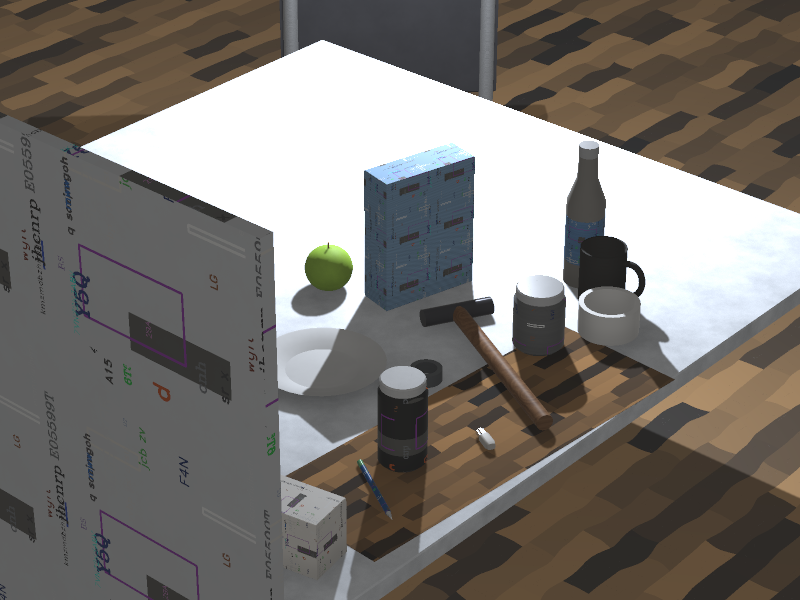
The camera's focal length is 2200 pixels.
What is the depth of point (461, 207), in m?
3.319
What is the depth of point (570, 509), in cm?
403.7
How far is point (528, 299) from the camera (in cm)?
316.3
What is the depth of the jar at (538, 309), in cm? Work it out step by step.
True size ~ 11.6 cm
Opposite edges: (537, 355), (540, 275)
Apparent size = sqrt((540 - 537)**2 + (355 - 275)**2) = 80 px
Depth = focal length * true size / apparent size = 2200 * 11.6 / 80 = 319.0 cm
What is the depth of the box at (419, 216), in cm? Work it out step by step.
True size ~ 22.6 cm
Opposite edges: (419, 153), (419, 299)
Apparent size = 299 - 153 = 146 px
Depth = focal length * true size / apparent size = 2200 * 22.6 / 146 = 340.5 cm
